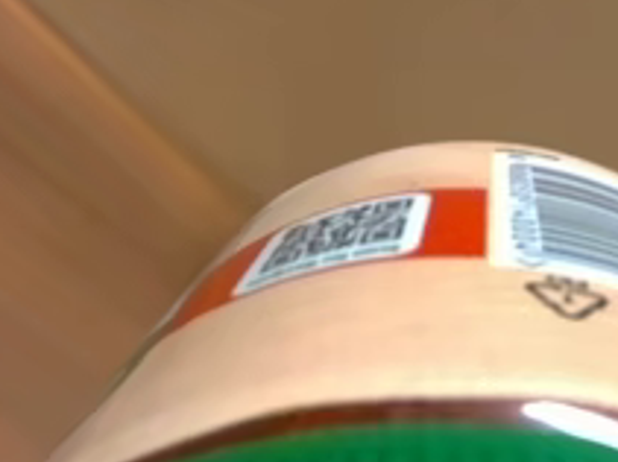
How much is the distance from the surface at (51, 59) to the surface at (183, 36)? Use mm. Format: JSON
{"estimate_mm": 89}
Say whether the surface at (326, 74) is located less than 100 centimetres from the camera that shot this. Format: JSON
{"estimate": true}
